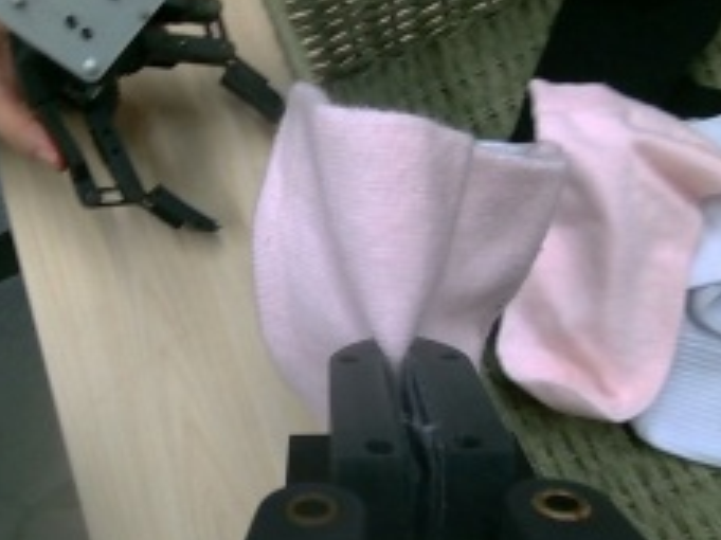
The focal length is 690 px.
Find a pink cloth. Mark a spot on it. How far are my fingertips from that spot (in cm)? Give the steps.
Where the fingertips would meet: pixel (387, 395), depth ~ 11.2 cm
Pink cloth: pixel (592, 316), depth ~ 30.3 cm
Ahead = object depth - fingertip depth = 30.3 - 11.2 = 19.1 cm
Right of the fingertips ~ 10.5 cm
Down from the fingertips ~ -2.4 cm
Distance = sqrt(ahead**2 + right**2 + down**2) = sqrt(19.1**2 + 10.5**2 + (-2.4)**2) = 21.9 cm
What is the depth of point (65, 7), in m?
0.286
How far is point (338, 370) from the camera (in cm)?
9.9
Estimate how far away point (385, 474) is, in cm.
7.8
